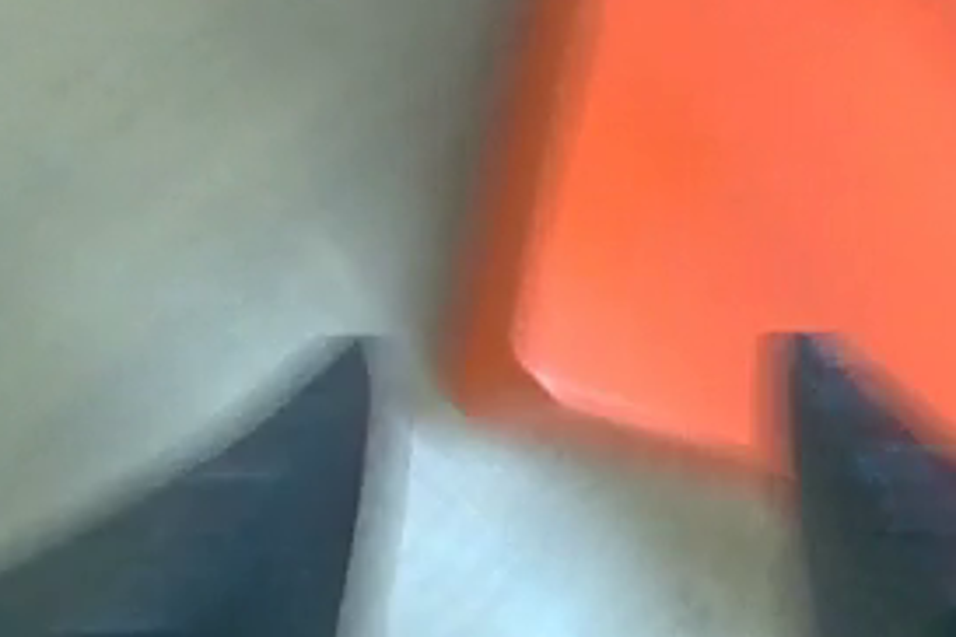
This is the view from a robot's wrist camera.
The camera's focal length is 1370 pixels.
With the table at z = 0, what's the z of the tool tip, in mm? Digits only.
286
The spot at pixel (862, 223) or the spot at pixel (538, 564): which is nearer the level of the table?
spot at pixel (538, 564)
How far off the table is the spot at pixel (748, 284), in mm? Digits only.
68
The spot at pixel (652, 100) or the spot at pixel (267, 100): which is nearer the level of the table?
spot at pixel (267, 100)
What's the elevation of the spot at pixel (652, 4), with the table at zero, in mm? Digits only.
66
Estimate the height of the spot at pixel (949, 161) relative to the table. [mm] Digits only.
68
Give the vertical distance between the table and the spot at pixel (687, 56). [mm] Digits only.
67
